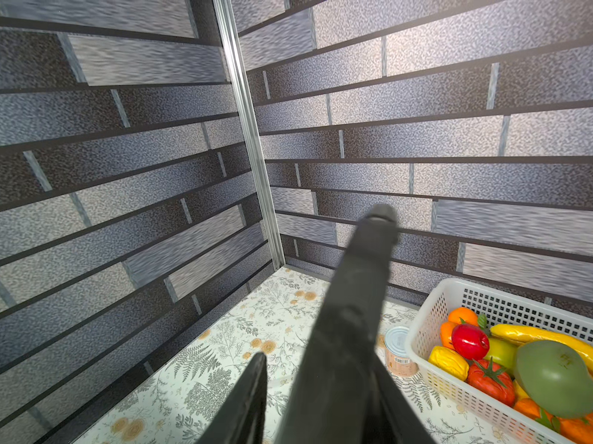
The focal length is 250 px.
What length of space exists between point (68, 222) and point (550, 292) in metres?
1.013

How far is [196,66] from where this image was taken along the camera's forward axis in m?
0.693

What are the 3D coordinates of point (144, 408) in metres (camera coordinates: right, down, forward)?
(-0.336, 0.388, 0.573)

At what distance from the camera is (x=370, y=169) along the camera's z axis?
650 millimetres

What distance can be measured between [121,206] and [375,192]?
2.043 ft

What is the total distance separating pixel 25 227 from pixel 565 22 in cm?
97.3

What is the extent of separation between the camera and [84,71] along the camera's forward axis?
52.4 cm

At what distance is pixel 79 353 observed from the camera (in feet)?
1.881

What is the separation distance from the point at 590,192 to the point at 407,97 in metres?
0.367

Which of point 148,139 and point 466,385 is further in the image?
point 148,139

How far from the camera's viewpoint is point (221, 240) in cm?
81.9

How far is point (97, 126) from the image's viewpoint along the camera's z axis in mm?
549

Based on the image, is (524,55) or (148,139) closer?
(524,55)

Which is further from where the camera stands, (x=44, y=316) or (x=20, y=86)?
(x=44, y=316)

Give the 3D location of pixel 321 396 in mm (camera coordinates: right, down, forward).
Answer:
(8, 51, 77)

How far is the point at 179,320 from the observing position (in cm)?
74.2

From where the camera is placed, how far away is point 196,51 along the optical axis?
0.686 m
